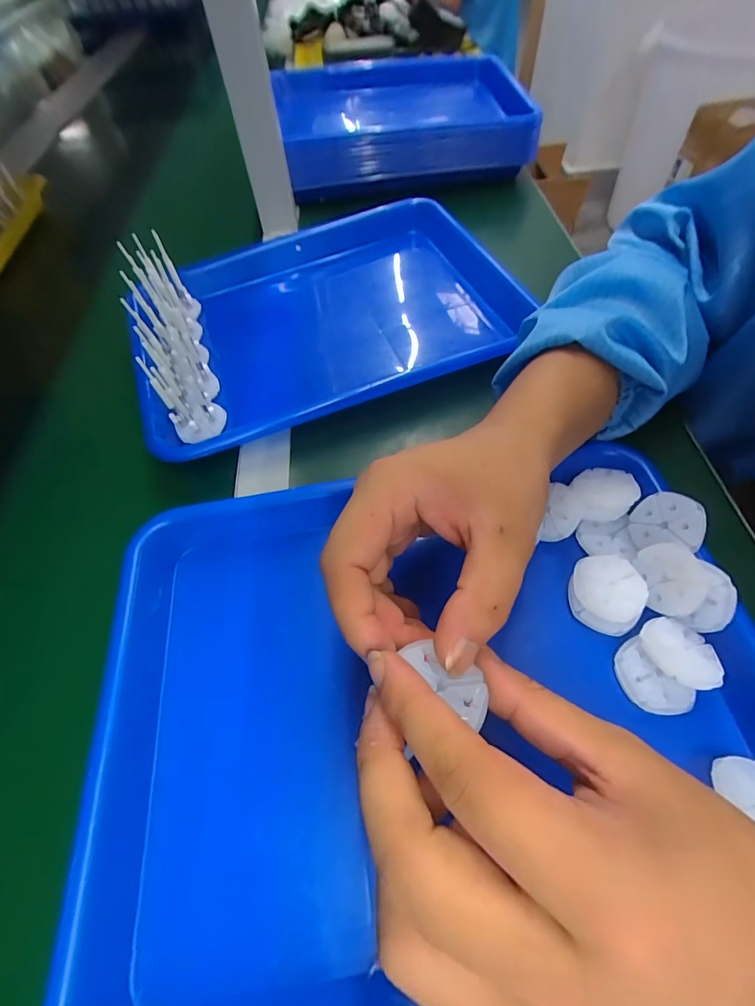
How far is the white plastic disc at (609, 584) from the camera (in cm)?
24.0
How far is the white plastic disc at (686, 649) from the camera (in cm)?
22.2
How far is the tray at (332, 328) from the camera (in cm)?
38.2
